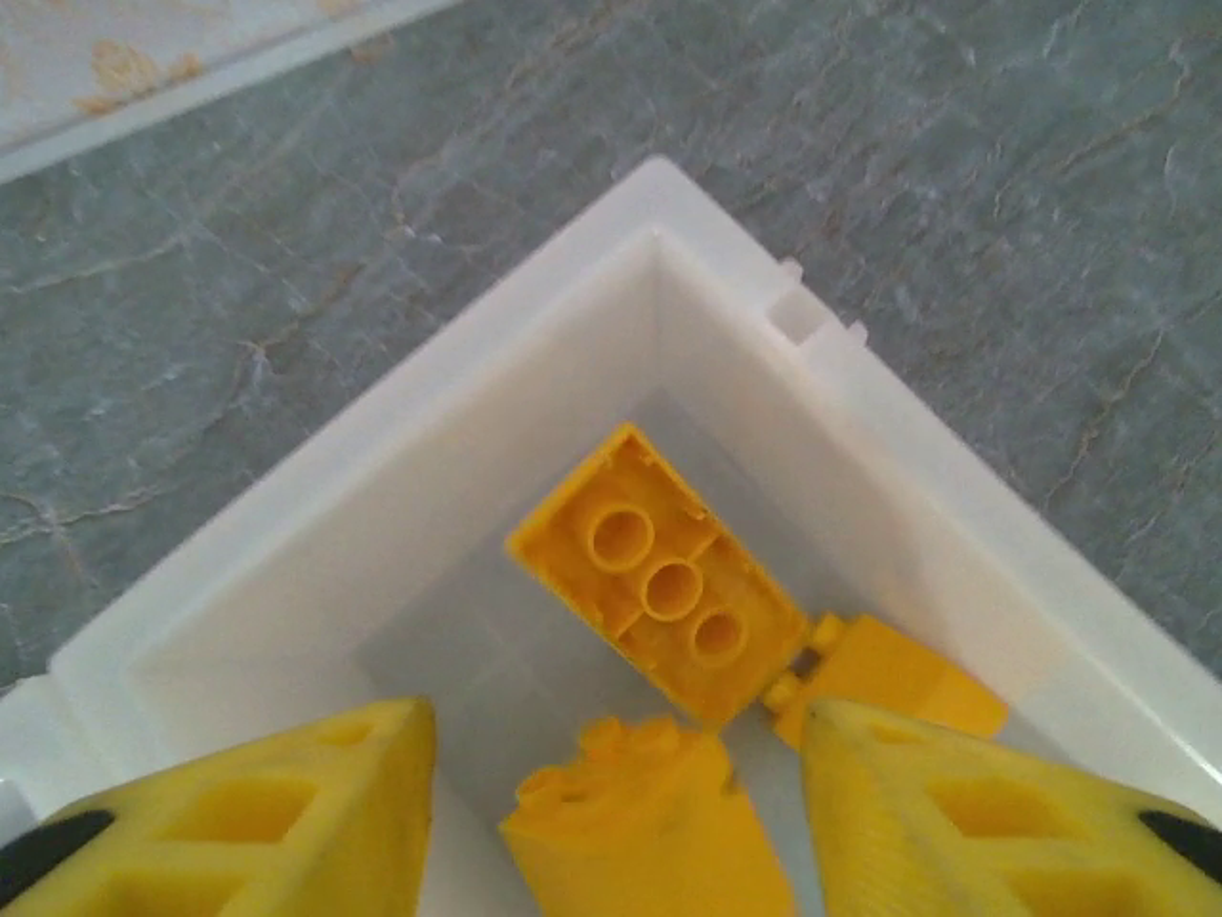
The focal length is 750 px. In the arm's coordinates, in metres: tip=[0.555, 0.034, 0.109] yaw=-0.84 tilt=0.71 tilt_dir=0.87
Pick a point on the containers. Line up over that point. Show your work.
Containers: at (478, 447)
Spot straight below the gripper: (662, 691)
Offset right in the image ≈ -0.028 m
Offset up in the image ≈ 0.044 m
Image right, in the arm's axes = (cos(yaw), sin(yaw)) = (cos(-0.84), sin(-0.84)) = (0.667, -0.745)
Image up, in the arm's axes = (-sin(yaw), cos(yaw)) = (0.745, 0.667)
Move = offset right * image right + offset up * image up = -0.028 * (0.667, -0.745) + 0.044 * (0.745, 0.667) = (0.014, 0.050) m
Goal = tip + move = (0.555, 0.034) + (0.014, 0.050) = (0.569, 0.084) m
Distance to move = sqrt(0.014^2 + 0.050^2) = 0.052 m
Lined up already (within 0.02 m)? 0.052 >= 0.02, so no
